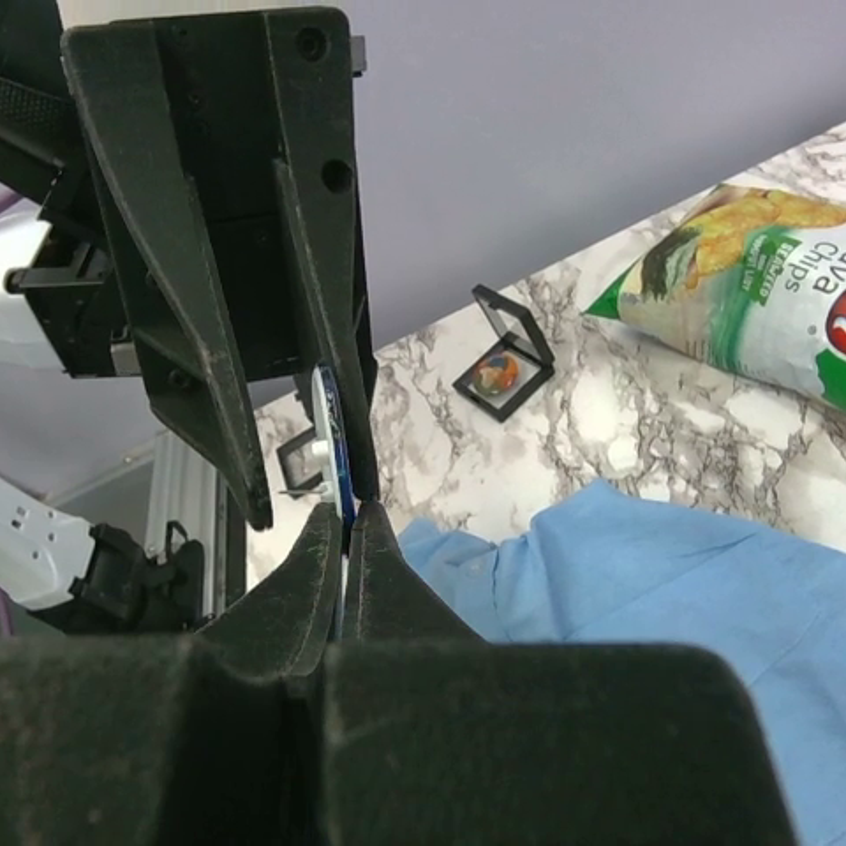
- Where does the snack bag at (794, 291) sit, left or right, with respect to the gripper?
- Right
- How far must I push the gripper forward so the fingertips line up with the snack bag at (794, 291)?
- 0.276 meters
